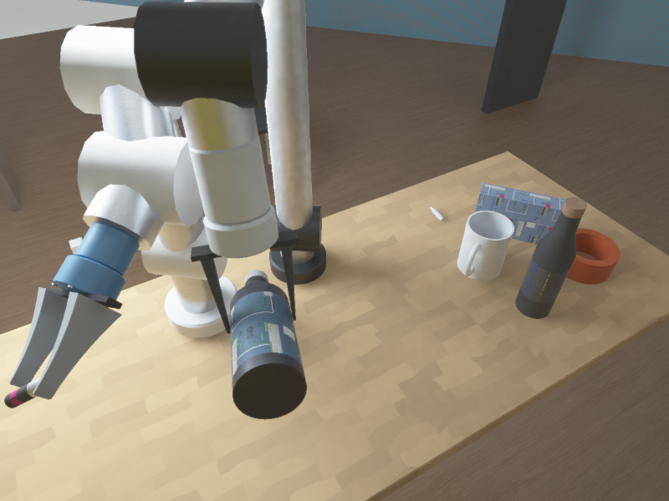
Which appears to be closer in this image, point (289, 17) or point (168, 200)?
point (168, 200)

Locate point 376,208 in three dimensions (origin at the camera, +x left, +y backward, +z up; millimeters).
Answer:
(-93, -1087, 93)

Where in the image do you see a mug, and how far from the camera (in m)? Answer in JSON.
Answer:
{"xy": [483, 248], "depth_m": 0.876}

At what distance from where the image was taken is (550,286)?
80.7 centimetres

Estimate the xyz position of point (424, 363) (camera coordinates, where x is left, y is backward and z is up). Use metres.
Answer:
(-0.144, -0.796, -0.182)

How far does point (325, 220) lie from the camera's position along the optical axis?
1.058 metres

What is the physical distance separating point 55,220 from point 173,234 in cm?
206.2

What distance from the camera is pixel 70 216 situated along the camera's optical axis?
2.435 metres

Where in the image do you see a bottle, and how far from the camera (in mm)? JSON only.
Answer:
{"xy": [264, 351], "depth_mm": 462}

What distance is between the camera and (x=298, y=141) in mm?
735

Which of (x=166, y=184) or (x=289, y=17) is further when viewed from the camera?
(x=289, y=17)

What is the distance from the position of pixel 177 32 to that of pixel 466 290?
0.690 m

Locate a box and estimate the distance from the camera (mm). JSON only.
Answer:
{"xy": [522, 210], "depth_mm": 963}

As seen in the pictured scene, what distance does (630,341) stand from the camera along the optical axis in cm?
85.4

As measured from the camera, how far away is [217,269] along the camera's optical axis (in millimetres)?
766

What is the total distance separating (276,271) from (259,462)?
1.128ft

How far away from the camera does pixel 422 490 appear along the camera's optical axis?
149.4cm

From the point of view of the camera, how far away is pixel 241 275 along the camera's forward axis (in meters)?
0.938

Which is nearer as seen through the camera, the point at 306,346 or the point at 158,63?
the point at 158,63

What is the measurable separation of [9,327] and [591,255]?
2.039 metres
